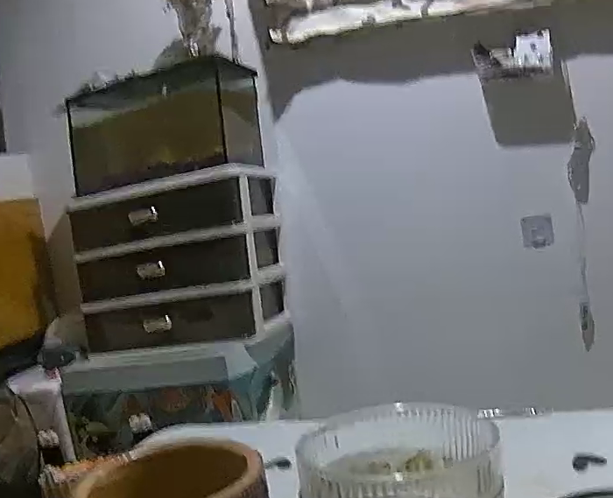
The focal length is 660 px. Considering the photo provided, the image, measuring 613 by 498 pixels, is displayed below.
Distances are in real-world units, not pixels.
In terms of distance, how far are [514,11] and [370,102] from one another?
0.313m

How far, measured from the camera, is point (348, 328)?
1.236 m

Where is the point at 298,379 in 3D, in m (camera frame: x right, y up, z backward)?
(-0.017, -0.255, -1.268)

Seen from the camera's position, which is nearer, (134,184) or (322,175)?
(134,184)

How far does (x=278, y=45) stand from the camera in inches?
47.62

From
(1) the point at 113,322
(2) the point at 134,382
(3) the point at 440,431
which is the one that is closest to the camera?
(3) the point at 440,431

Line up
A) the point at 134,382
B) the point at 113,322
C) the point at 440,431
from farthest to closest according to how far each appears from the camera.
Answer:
the point at 113,322 > the point at 134,382 > the point at 440,431

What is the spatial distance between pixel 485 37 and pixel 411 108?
0.192 metres

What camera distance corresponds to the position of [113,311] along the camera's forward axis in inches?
43.71

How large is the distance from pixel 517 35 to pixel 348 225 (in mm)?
474

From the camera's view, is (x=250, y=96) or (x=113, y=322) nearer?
(x=113, y=322)

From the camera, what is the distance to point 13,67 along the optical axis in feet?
4.589

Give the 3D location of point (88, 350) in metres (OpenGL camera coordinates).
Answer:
(-0.404, -0.170, -1.156)

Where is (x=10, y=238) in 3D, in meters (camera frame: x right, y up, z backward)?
(-0.630, 0.055, -1.308)

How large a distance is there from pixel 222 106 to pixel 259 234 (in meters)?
0.231

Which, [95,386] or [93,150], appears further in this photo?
[93,150]

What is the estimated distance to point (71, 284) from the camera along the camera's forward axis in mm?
1398

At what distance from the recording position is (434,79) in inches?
45.26

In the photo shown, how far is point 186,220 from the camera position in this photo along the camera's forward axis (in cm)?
106.8

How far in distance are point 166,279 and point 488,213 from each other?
0.569 metres

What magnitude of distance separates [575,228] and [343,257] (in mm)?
429

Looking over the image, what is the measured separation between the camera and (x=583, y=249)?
1103 mm

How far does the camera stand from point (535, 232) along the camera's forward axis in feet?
3.700
